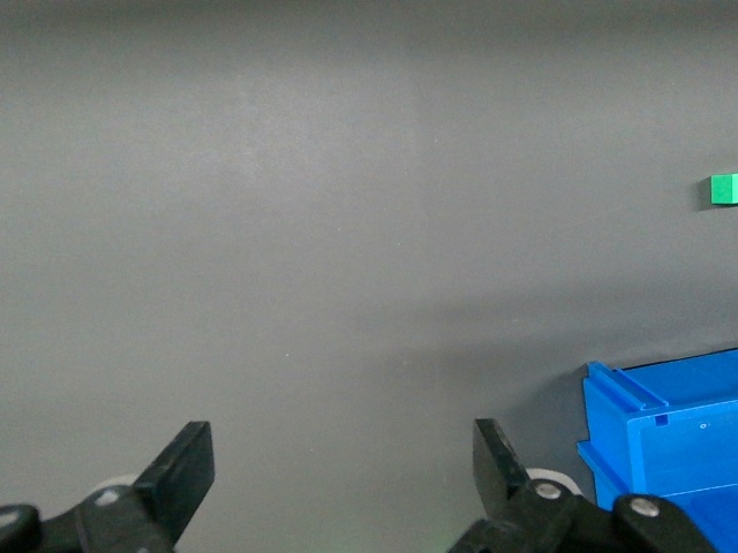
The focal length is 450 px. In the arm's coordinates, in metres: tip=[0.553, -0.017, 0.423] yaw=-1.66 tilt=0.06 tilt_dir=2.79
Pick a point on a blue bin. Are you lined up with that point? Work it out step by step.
Blue bin: at (662, 419)
Spot straight below the gripper: (370, 280)
Offset right in the image: about 0.303 m
Offset up in the image: about -0.128 m
Image right, in the arm's axes = (cos(yaw), sin(yaw)) = (cos(-1.66), sin(-1.66)) = (-0.089, -0.996)
Image up, in the arm's axes = (-sin(yaw), cos(yaw)) = (0.996, -0.089)
Move = offset right * image right + offset up * image up = 0.303 * (-0.089, -0.996) + (-0.128) * (0.996, -0.089) = (-0.154, -0.290) m
Goal = tip + move = (0.553, -0.017) + (-0.154, -0.290) = (0.399, -0.307) m
Distance to move = sqrt((-0.154)^2 + (-0.290)^2) = 0.328 m
Lined up (within 0.02 m)? 0.328 >= 0.02, so no
